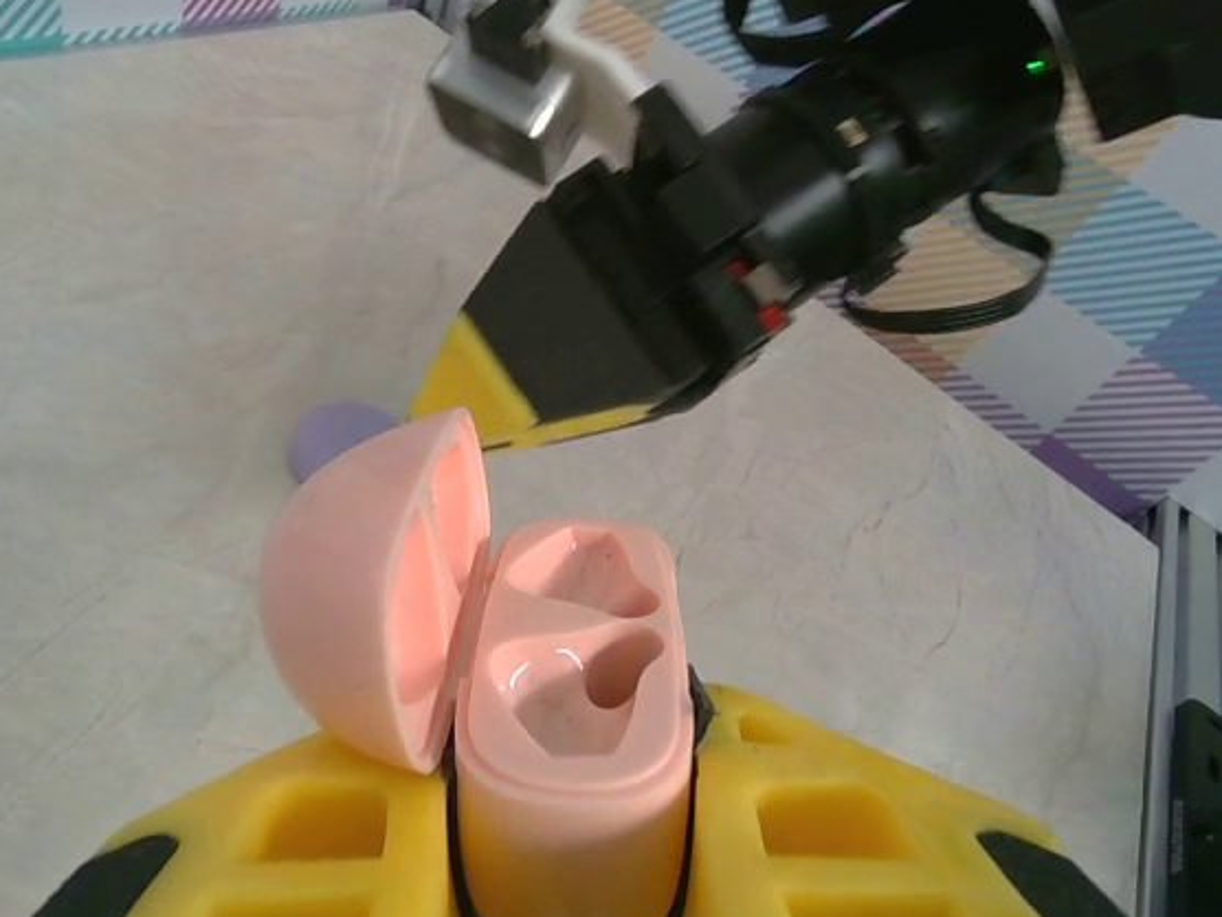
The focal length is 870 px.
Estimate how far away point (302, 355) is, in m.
0.411
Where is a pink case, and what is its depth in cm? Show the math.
Position in the image: (563, 744)
Opposite edges: (343, 456), (680, 859)
Apparent size = sqrt((680 - 343)^2 + (859 - 456)^2) = 525 px
True size ≈ 4.4 cm
Distance = focal length * true size / apparent size = 870 * 4.4 / 525 = 7.3 cm
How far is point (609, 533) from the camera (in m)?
0.100
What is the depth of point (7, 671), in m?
0.270
